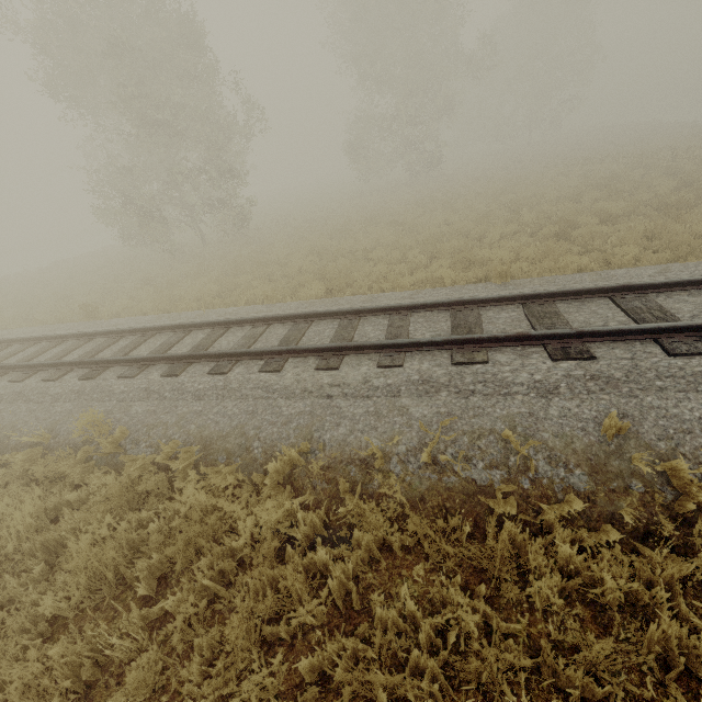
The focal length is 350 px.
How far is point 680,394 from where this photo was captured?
4.25 m

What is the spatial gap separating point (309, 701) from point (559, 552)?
2.51 meters

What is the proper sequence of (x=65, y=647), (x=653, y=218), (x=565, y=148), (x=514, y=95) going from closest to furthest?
(x=65, y=647)
(x=653, y=218)
(x=565, y=148)
(x=514, y=95)

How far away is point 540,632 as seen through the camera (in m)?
2.99

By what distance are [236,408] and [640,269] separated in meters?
8.59

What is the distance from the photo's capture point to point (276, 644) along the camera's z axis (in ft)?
10.7

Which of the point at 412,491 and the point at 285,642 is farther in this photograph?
the point at 412,491

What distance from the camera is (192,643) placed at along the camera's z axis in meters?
3.41

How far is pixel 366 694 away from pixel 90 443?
5.56 meters

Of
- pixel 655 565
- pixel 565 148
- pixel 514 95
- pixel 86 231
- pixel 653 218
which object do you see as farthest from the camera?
pixel 86 231

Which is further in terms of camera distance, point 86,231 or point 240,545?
point 86,231

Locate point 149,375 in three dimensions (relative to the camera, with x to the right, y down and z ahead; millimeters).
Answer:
(-4034, 495, 7035)

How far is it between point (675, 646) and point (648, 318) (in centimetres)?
441

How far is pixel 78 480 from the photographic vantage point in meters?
5.35

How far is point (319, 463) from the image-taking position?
4.56 m

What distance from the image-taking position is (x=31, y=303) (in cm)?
1638

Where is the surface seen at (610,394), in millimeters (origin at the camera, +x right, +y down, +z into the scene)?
(3303, 552, 4469)

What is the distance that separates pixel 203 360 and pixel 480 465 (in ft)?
17.9

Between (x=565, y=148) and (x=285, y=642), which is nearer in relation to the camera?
(x=285, y=642)

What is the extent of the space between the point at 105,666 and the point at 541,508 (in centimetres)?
461

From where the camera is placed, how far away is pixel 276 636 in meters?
3.32

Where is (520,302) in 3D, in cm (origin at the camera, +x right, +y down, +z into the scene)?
(320, -92, 663)
